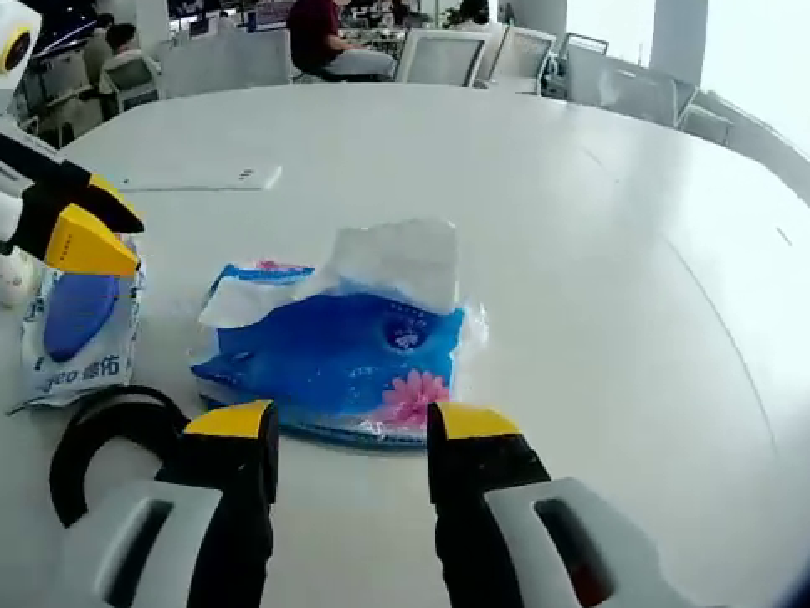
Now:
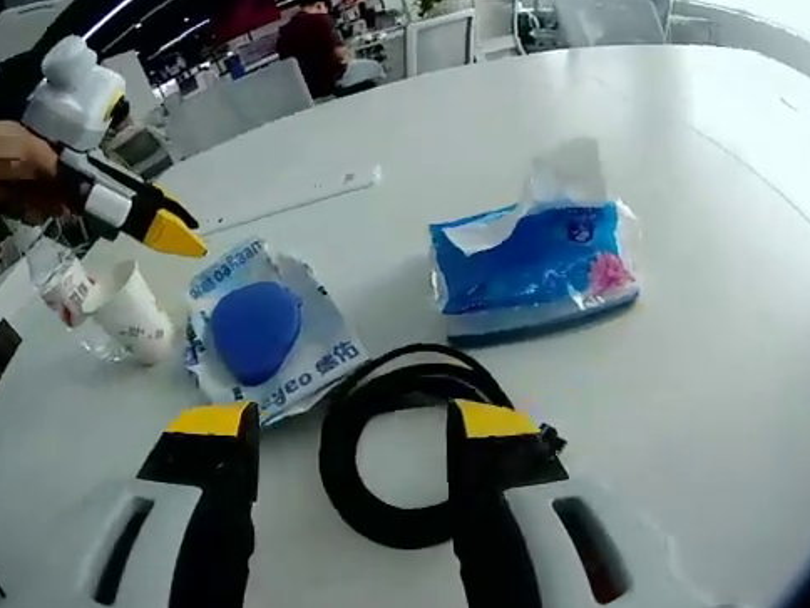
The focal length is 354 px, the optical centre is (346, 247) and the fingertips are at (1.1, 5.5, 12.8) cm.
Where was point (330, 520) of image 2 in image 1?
[48, 508]
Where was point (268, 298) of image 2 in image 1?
[96, 283]
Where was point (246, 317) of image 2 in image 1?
[75, 294]
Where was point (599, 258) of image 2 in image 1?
[413, 378]
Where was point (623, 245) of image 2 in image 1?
[459, 369]
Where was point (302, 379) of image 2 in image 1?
[69, 375]
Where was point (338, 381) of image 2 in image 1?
[91, 391]
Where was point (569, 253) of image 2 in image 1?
[378, 358]
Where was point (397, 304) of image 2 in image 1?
[178, 336]
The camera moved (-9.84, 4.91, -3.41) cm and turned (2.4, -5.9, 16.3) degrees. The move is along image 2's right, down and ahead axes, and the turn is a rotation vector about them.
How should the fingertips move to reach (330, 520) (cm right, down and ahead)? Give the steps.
Match in image 1: (48, 508)
Lens distortion: too large to triangulate
Depth ≈ 14.7 cm
Right of the camera ≈ -0.8 cm
Down from the camera ≈ 14.5 cm
From the fingertips = (right, down, depth) - fingertips = (-0.8, 14.5, 14.7) - (1.1, 5.5, 12.8) = (-1.9, 9.0, 1.9) cm
If I closed now, would that point be between the fingertips? no
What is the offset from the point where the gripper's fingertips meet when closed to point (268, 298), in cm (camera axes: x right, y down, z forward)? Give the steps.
Match in image 1: (96, 283)
Lens distortion: too large to triangulate
Depth ≈ 28.9 cm
Right of the camera ≈ -6.5 cm
Down from the camera ≈ 4.3 cm
From the fingertips = (right, down, depth) - fingertips = (-6.5, 4.3, 28.9) - (1.1, 5.5, 12.8) = (-7.6, -1.2, 16.1) cm
If I closed now, would that point be between the fingertips? no
